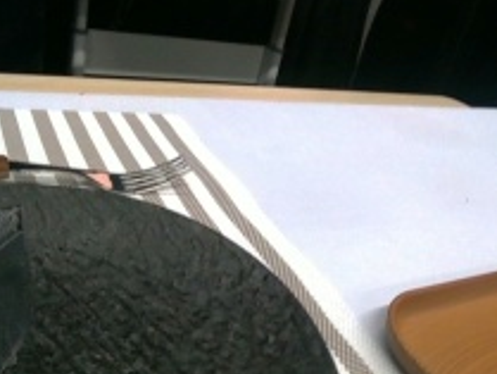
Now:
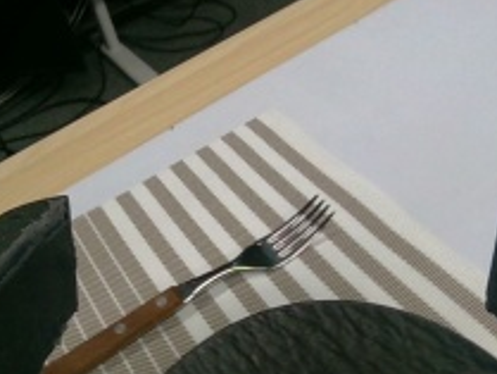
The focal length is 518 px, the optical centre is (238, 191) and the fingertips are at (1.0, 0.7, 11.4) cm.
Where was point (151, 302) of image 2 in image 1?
out of view
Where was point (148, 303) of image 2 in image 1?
out of view
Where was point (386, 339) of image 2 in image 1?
[171, 231]
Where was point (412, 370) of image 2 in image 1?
[186, 257]
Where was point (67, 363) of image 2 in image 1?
out of view
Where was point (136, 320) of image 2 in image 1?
out of view
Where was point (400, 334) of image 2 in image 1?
[186, 233]
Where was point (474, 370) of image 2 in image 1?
[256, 287]
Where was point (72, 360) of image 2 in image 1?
out of view
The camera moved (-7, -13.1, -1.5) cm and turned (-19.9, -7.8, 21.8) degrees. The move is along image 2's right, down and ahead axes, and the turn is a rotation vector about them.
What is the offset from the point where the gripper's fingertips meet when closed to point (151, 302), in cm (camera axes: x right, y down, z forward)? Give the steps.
Same point in image 1: out of view, so can't triangulate
Estimated depth ≈ 29.8 cm
Right of the camera = (x − centre x) × depth ÷ focal length = (151 − 238) × 29.8 ÷ 518 = -5.0 cm
Down from the camera = (y − centre y) × depth ÷ focal length = (302 − 191) × 29.8 ÷ 518 = 6.4 cm
From the fingertips = (right, down, depth) − fingertips = (-5.0, 6.4, 29.8) − (1.0, 0.7, 11.4) = (-6.0, 5.7, 18.4) cm
Would closing now pinch that exact spot? no
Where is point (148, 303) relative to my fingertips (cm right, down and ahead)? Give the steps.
Same point in image 1: out of view, so can't triangulate
Estimated depth ≈ 29.8 cm
Right of the camera = (x − centre x) × depth ÷ focal length = (148 − 238) × 29.8 ÷ 518 = -5.2 cm
Down from the camera = (y − centre y) × depth ÷ focal length = (303 − 191) × 29.8 ÷ 518 = 6.4 cm
From the fingertips = (right, down, depth) − fingertips = (-5.2, 6.4, 29.8) − (1.0, 0.7, 11.4) = (-6.2, 5.7, 18.4) cm
Would closing now pinch that exact spot? no
